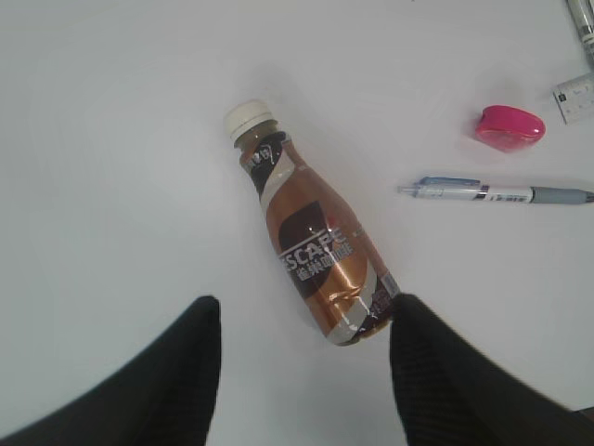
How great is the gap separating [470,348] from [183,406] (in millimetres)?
57

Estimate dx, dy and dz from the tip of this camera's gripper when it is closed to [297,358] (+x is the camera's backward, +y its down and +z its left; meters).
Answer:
(-0.206, 0.075, 0.002)

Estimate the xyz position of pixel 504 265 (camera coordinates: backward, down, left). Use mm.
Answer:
(-334, 42, -150)

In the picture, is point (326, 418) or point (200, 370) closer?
point (200, 370)

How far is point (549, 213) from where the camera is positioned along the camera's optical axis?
1.105 ft

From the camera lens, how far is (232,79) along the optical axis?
333 millimetres

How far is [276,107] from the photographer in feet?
1.09

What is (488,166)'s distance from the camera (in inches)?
13.25

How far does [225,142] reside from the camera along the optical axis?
331 mm

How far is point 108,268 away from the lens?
0.32 meters

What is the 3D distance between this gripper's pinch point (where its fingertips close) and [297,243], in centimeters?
15.6

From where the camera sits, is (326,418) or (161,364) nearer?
(161,364)

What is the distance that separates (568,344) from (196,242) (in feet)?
0.91

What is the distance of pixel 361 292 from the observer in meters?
0.27

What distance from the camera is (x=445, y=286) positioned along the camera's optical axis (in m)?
0.33

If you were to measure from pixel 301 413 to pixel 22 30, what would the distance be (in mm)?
337

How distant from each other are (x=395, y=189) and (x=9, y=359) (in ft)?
0.97

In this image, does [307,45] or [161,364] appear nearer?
[161,364]

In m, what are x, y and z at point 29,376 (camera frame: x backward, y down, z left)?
(-0.319, 0.117, 0.186)

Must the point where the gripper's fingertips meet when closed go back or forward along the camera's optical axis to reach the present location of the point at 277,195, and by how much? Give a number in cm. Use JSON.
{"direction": "forward", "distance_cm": 16.4}

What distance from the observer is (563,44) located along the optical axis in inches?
13.48

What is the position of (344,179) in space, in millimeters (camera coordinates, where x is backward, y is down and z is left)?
(-332, -21, -35)

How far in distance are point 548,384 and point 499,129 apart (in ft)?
0.61

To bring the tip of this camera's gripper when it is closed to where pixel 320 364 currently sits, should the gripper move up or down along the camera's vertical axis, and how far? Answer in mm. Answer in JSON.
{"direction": "down", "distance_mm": 80}

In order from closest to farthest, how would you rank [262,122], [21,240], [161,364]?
1. [161,364]
2. [262,122]
3. [21,240]

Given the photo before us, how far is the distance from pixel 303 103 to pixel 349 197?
0.250ft

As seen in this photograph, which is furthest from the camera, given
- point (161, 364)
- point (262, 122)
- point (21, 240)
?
point (21, 240)
